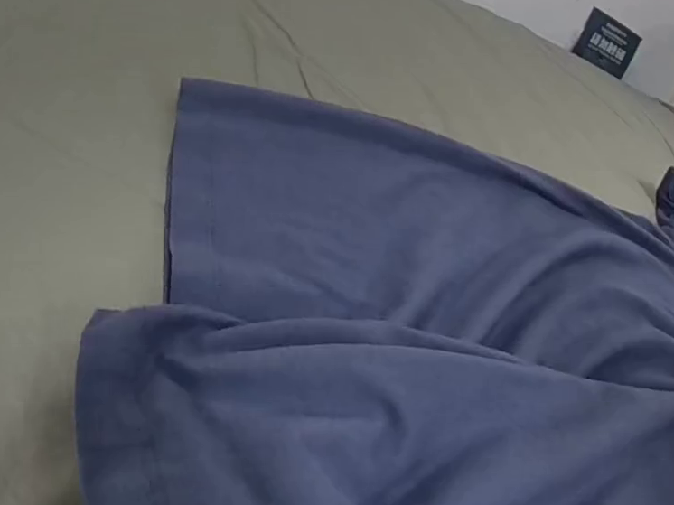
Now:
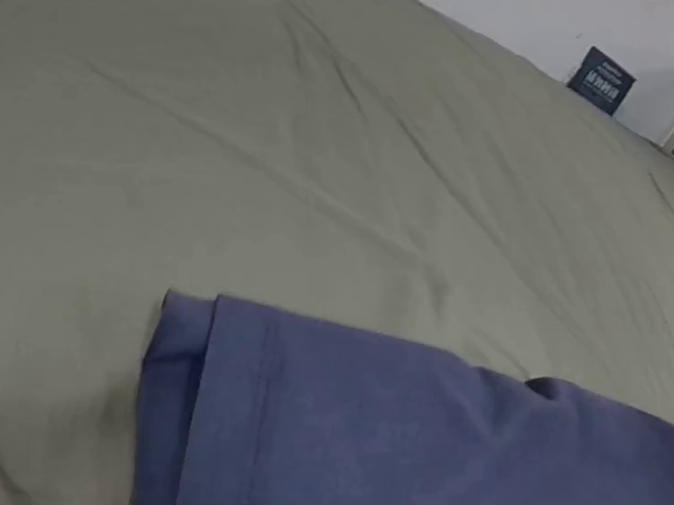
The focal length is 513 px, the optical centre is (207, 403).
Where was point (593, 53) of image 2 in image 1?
[595, 15]
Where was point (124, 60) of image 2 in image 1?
[55, 101]
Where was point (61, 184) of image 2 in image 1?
out of view
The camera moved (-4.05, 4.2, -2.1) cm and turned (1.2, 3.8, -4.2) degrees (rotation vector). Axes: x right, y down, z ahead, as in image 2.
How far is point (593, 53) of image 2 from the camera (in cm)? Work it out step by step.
Match in image 1: (595, 15)
Lens distortion: too large to triangulate
Depth by eye: about 81.5 cm
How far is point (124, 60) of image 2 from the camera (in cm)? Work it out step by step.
Match in image 1: (55, 101)
Lens distortion: too large to triangulate
Depth by eye: about 28.4 cm
